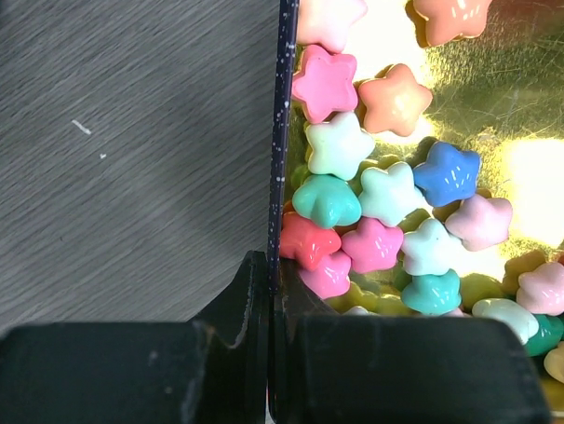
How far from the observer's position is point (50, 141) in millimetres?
186

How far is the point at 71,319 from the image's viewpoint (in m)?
0.20

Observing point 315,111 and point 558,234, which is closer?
point 315,111

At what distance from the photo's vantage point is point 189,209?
191mm

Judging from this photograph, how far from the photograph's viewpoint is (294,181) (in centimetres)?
16.6

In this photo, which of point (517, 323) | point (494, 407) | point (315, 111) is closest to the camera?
point (494, 407)

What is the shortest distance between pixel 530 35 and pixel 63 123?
22.5cm

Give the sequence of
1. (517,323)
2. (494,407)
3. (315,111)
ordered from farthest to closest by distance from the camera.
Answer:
(517,323) → (315,111) → (494,407)

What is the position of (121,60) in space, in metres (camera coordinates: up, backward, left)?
(0.076, -0.182, 0.081)

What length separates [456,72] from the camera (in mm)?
163

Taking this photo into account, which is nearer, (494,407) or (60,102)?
(494,407)

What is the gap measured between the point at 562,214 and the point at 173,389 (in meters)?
0.21

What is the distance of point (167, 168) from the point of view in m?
0.19

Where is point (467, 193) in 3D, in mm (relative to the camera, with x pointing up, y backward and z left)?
(8, -167, -85)

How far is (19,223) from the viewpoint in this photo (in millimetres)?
190

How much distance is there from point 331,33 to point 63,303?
7.51 inches

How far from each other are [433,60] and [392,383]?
16.4cm

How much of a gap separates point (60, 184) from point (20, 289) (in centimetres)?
6.3

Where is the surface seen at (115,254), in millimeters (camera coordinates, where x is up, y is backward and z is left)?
(-23, -193, 89)

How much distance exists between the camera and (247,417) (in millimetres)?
69

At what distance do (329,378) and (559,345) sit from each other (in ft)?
0.69

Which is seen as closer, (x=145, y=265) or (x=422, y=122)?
(x=422, y=122)

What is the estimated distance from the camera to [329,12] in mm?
145
